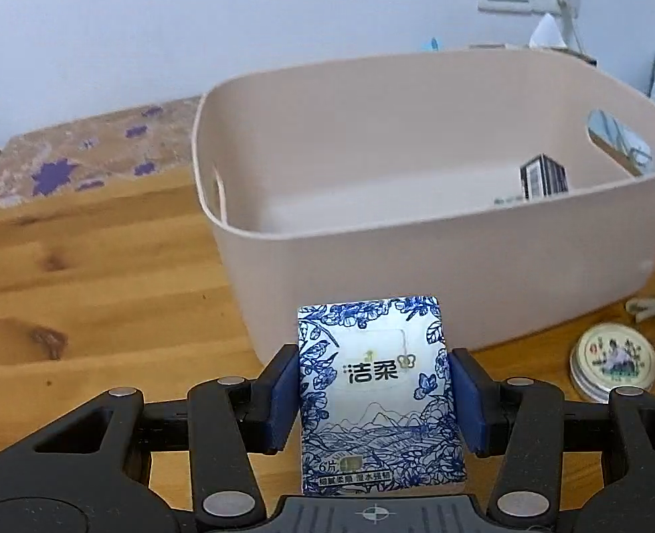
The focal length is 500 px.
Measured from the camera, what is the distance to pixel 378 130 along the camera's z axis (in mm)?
384

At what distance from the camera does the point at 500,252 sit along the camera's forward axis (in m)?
0.215

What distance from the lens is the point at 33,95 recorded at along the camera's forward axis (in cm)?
56.8

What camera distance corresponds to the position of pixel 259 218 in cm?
39.0

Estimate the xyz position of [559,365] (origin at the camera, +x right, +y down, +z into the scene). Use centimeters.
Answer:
(13.7, 6.1, 27.3)

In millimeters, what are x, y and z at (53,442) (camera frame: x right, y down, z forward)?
(-51, 33, 79)

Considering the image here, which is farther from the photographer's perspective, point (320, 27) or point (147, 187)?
point (320, 27)

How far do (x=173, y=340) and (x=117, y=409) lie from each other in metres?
0.231

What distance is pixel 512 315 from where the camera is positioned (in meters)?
0.259

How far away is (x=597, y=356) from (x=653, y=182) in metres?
0.102

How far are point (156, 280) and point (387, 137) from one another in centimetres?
21.1

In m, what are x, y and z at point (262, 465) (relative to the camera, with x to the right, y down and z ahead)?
(-0.035, 0.103, 0.245)

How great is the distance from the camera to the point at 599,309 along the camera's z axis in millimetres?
289

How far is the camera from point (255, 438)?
104mm

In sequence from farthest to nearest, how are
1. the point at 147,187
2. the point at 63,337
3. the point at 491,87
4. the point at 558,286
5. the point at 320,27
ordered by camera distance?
1. the point at 320,27
2. the point at 147,187
3. the point at 491,87
4. the point at 63,337
5. the point at 558,286

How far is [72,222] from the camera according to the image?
0.420 meters

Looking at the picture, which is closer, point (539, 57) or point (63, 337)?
point (63, 337)

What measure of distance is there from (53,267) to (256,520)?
0.383m

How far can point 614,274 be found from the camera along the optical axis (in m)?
0.260

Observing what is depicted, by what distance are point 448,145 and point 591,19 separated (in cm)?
46.0

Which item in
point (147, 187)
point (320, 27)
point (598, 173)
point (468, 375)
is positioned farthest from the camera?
point (320, 27)

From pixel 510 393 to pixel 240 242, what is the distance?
0.125 metres
